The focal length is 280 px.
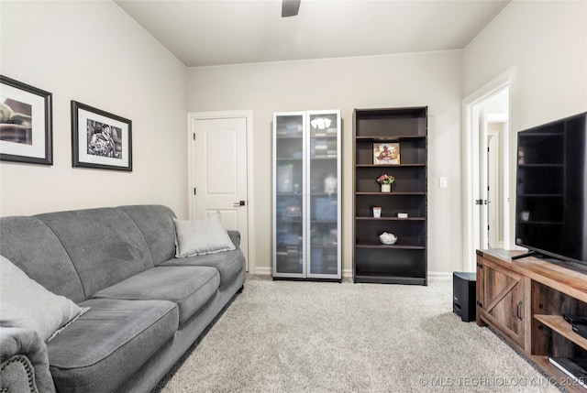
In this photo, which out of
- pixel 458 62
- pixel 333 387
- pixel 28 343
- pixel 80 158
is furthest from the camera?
pixel 458 62

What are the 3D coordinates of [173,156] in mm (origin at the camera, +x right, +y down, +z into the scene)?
(-1452, -490, 3350)

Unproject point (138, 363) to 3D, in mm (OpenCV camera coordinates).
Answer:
(-673, 727, 1202)

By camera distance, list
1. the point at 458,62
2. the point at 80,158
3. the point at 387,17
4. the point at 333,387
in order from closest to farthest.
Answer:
the point at 333,387 → the point at 80,158 → the point at 387,17 → the point at 458,62

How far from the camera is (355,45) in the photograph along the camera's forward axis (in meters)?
3.13

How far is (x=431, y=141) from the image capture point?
3311mm

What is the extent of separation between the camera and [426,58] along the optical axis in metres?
3.30

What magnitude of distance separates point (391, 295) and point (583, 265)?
1.54 m

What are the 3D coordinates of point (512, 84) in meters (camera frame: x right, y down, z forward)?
(1.86, -0.95, 2.35)

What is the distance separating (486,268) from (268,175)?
8.06ft

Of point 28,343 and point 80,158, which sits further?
point 80,158

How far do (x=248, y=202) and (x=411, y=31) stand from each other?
2650 millimetres

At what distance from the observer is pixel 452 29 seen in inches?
111

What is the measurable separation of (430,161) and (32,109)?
3.65 meters

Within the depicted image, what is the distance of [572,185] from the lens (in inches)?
61.6

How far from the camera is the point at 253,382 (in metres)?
1.53

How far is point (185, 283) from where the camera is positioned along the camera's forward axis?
5.78 feet

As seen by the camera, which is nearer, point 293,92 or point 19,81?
point 19,81

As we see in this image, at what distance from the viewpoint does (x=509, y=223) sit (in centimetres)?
245

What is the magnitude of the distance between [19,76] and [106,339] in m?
1.68

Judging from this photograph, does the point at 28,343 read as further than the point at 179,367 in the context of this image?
No

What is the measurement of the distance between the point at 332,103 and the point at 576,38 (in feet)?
7.03

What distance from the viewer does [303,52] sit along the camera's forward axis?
3287mm
